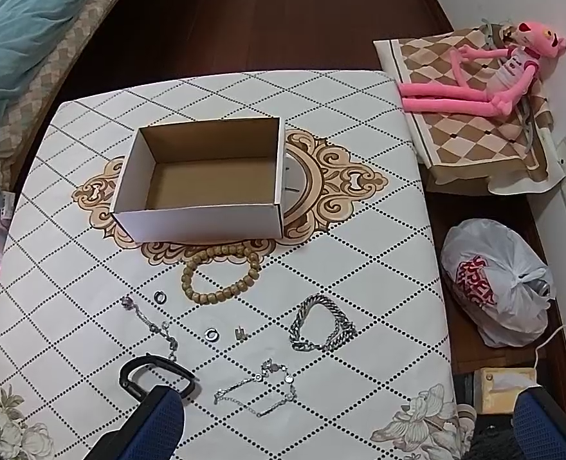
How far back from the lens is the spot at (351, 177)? The depth is 48 cm.
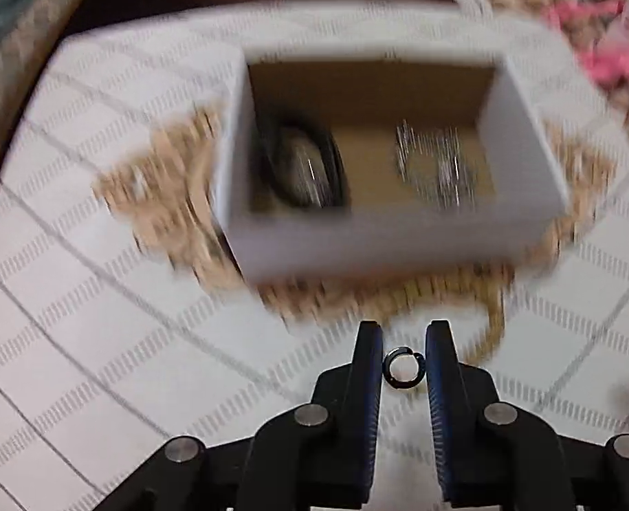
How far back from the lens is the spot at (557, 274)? The depth is 25 cm.
